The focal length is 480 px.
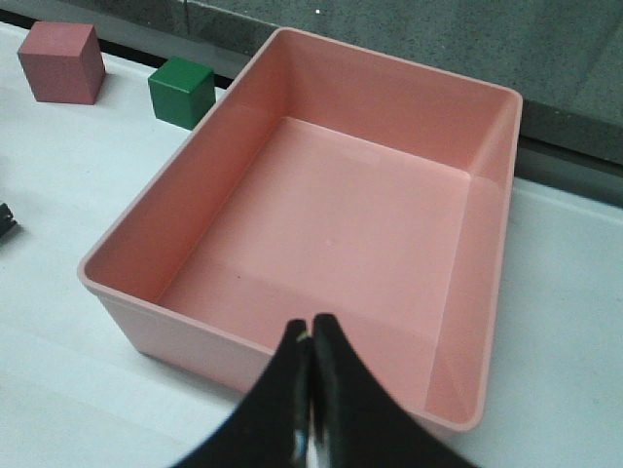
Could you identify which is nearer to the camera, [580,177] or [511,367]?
[511,367]

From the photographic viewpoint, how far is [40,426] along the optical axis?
12.40 inches

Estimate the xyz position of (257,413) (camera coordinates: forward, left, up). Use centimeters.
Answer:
(7.4, 0.8, -2.9)

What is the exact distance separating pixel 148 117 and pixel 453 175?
0.326 m

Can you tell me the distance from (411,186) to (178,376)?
0.921ft

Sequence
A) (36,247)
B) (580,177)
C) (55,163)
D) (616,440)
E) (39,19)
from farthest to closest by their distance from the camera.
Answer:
(39,19) → (580,177) → (55,163) → (36,247) → (616,440)

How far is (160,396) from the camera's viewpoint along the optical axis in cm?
33.4

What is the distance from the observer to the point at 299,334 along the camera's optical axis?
102 millimetres

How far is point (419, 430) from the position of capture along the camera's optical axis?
69 mm

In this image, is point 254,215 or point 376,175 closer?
point 254,215

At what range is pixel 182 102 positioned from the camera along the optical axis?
0.481 metres

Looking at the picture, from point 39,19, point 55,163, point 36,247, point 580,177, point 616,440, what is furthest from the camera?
point 39,19

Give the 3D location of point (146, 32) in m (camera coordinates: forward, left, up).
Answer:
(0.540, 0.181, 0.212)

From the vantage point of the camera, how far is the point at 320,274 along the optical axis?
0.406 meters

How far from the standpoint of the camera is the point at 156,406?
33.0 centimetres

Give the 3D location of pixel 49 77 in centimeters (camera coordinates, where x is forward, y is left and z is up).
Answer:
(48.8, 26.1, 14.6)

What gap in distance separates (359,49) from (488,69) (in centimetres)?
12.7

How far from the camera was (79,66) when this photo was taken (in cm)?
48.1

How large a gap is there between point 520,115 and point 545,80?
76 millimetres

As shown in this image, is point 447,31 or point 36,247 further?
point 447,31

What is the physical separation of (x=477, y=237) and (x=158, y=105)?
0.338m

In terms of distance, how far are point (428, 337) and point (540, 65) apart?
0.300m

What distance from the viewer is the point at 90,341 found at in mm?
354
